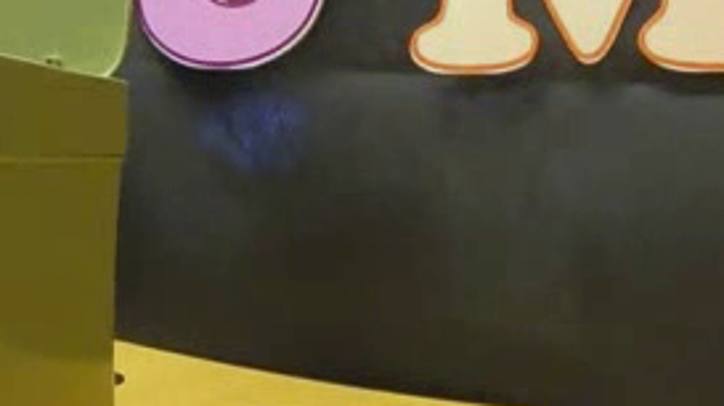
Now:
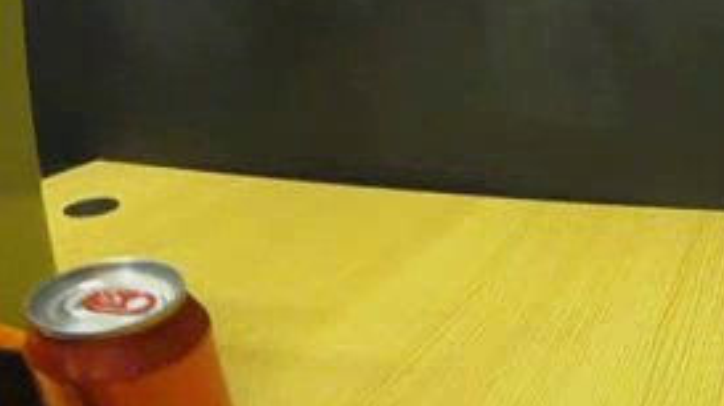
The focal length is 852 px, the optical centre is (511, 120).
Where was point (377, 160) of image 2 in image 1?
[385, 365]
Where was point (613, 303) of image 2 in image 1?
out of view
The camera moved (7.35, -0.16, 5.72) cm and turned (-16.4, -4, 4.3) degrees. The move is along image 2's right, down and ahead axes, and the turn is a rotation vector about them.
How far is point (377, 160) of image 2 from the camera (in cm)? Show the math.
Same point in image 1: (385, 365)
Lens distortion: too large to triangulate
Estimated depth: about 81.3 cm
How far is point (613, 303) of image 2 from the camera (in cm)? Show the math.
Same point in image 1: out of view, so can't triangulate
Estimated depth: about 55.4 cm
